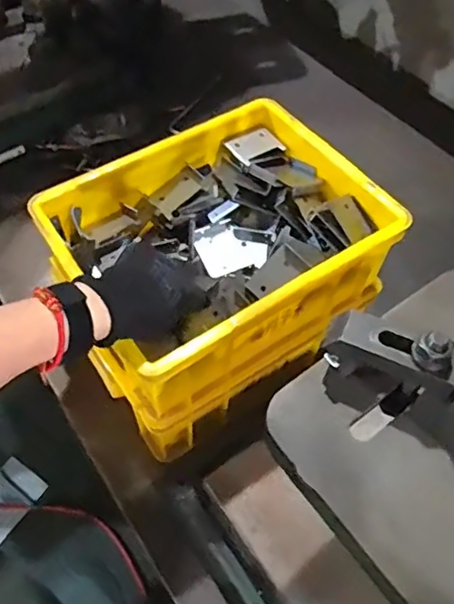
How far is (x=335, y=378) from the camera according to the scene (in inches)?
17.57

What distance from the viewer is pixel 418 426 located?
43.0 centimetres

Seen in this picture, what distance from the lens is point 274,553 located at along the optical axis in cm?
57.2

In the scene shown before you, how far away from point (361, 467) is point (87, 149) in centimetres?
77.8

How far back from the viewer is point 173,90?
1.094m

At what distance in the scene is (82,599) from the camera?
1244mm

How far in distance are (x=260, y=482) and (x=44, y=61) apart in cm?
80.1

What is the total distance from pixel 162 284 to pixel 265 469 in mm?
251

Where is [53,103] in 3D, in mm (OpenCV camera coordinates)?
(-321, -366, 1008)

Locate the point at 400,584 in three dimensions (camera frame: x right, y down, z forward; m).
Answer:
(0.110, 0.179, 0.374)

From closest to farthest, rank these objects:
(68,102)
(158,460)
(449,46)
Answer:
1. (158,460)
2. (68,102)
3. (449,46)

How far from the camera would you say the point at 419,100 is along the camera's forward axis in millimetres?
1448

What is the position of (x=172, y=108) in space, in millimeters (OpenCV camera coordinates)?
(-104, -373, 1061)

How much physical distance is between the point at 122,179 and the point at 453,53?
100.7 cm

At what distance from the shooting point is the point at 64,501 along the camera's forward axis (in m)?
1.330

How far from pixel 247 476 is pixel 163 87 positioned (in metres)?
0.785

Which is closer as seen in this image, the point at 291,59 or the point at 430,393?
the point at 430,393

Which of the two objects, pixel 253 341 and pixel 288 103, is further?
pixel 288 103

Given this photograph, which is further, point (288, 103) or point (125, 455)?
point (288, 103)

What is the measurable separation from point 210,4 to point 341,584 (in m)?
1.792

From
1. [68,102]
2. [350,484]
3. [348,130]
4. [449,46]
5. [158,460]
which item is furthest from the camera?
[449,46]

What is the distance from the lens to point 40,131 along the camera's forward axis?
1021 mm

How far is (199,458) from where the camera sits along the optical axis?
0.672m
